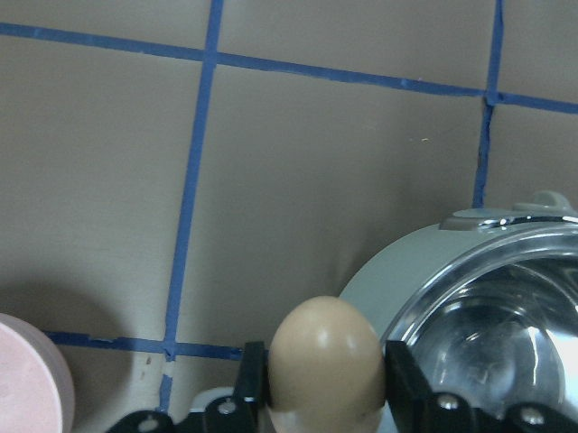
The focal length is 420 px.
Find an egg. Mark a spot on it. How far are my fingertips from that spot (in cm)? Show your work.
Where the fingertips would meet: at (323, 367), depth ≈ 16.0 cm
Egg: at (326, 355), depth ≈ 14.4 cm
Forward = object depth − fingertip depth = 14.4 − 16.0 = -1.6 cm
Right of the fingertips ≈ 0.0 cm
Down from the fingertips ≈ -1.0 cm
Straight-line distance = √(forward² + right² + down²) = √((-1.6)² + 0.0² + (-1.0)²) = 1.9 cm
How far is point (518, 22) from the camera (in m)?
0.371
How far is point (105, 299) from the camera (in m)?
0.325
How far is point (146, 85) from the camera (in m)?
0.338
